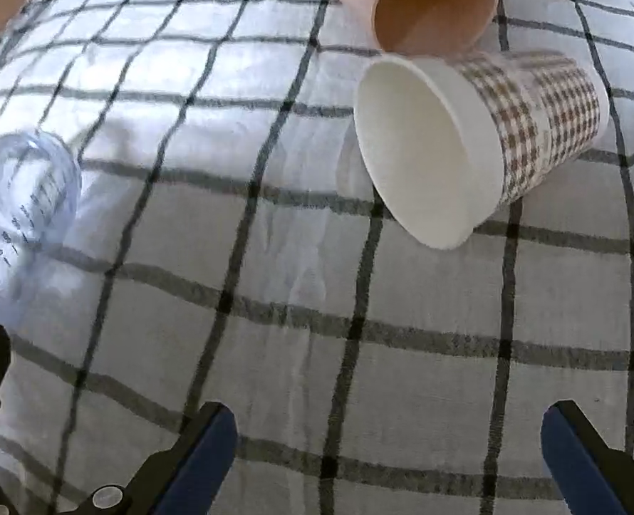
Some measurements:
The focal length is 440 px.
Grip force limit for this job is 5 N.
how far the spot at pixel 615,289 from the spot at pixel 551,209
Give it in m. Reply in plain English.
Roughly 0.046 m in a straight line.
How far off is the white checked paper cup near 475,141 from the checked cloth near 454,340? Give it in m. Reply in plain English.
Around 0.076 m.
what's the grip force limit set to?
The grip force limit is 5 N.
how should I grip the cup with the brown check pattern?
Squeeze it lightly around the sides, since it looks like thin paper and could crush.
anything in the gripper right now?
No, the jaws are open and nothing is between them but the cloth in view.
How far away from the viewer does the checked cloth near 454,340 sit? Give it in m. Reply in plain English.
0.157 m, roughly.
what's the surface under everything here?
It's a white or grey cloth with a grid of dark lines.
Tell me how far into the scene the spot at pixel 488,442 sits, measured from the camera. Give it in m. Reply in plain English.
Roughly 0.139 m.
